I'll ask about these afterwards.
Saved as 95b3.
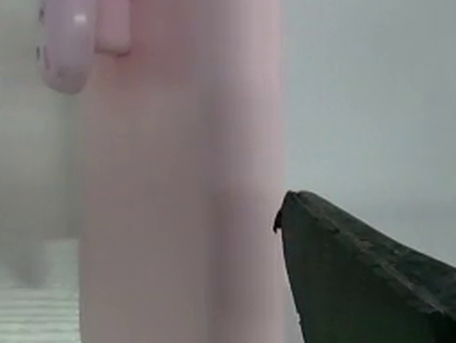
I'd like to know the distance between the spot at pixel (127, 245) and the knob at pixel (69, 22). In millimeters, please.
90
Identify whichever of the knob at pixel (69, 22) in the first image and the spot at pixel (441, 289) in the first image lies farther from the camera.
knob at pixel (69, 22) in the first image
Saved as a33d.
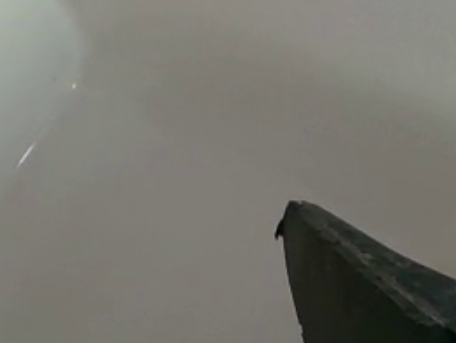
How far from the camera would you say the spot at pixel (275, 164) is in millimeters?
234
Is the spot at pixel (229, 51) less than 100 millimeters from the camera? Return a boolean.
false
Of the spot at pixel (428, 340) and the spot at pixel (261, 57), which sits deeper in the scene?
spot at pixel (261, 57)
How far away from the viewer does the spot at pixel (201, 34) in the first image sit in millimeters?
189
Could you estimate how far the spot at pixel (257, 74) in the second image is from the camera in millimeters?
223
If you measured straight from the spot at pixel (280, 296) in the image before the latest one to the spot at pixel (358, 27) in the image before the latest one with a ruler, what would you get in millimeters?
281
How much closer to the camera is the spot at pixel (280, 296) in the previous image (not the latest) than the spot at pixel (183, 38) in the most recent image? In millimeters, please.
41
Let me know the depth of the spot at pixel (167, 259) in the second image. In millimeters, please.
238
